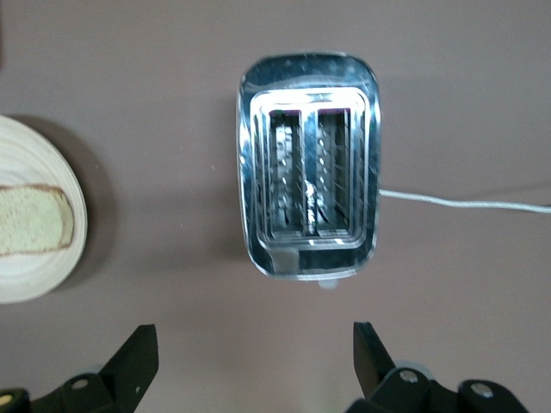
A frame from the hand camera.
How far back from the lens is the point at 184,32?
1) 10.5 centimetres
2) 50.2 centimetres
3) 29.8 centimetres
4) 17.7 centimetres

2

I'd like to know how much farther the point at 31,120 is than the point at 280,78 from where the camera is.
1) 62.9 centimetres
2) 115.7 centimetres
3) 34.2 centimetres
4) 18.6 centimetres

4

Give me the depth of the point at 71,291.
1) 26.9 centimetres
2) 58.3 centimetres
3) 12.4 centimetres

2

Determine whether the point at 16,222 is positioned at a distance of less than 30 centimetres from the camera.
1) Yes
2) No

2

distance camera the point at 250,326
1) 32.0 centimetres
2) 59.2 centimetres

2

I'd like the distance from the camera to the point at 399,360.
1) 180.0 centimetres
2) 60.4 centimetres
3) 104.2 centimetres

2

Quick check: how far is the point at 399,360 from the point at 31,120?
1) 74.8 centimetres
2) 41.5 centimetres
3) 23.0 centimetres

1

